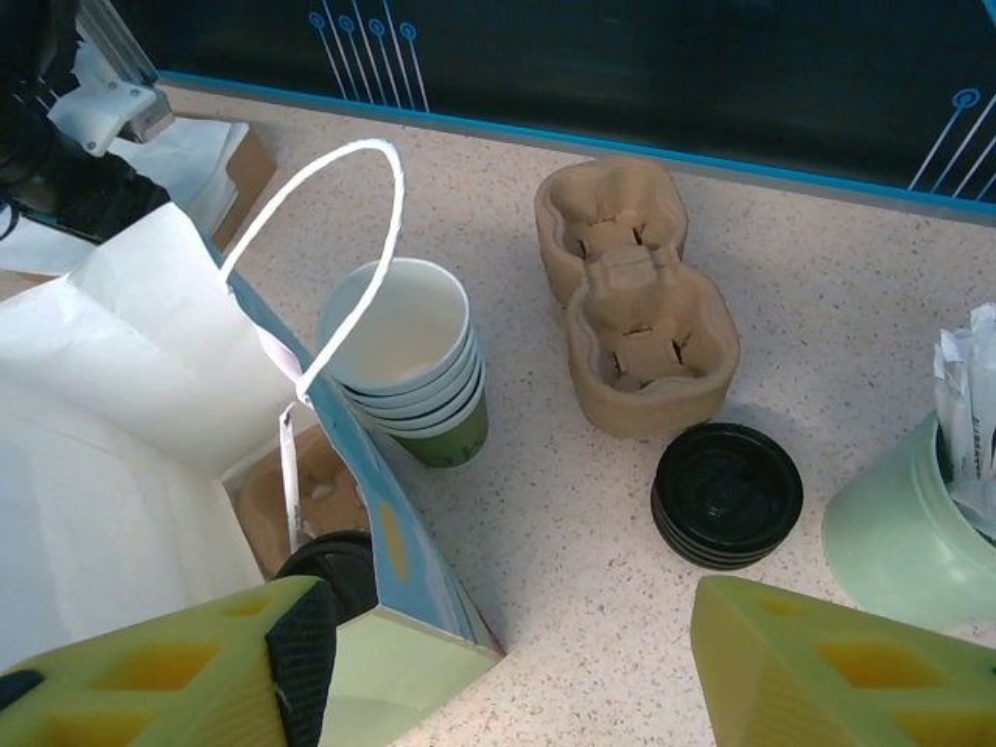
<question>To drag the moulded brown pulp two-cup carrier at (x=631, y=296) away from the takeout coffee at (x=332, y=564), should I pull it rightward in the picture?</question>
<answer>Yes.</answer>
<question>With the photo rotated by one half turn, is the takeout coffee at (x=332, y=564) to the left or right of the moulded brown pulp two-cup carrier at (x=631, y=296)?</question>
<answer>Right.</answer>
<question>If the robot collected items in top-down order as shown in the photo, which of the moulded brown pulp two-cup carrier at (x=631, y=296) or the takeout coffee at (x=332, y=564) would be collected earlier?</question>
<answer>The moulded brown pulp two-cup carrier.</answer>
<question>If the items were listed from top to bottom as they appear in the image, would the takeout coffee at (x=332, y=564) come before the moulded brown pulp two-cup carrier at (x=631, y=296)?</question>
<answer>No.</answer>
